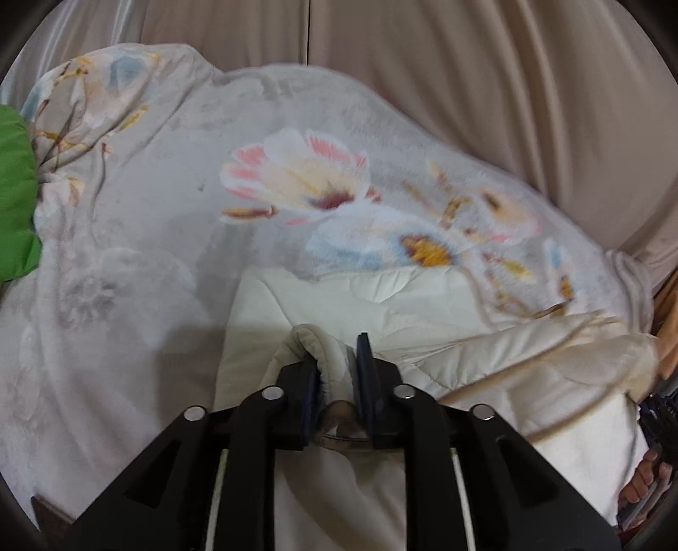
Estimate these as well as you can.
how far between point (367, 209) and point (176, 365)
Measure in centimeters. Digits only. 25
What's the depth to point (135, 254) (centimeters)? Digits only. 18
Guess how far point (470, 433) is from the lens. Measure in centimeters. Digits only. 6
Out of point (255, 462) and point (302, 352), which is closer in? point (255, 462)
